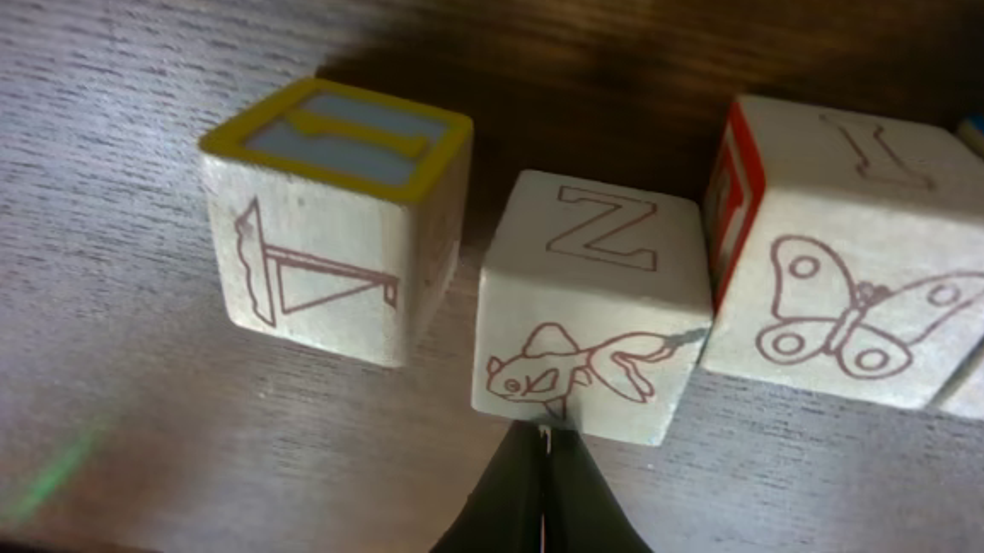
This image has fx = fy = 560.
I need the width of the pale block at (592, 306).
0.030 metres.
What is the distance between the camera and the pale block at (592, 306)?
0.071 metres.
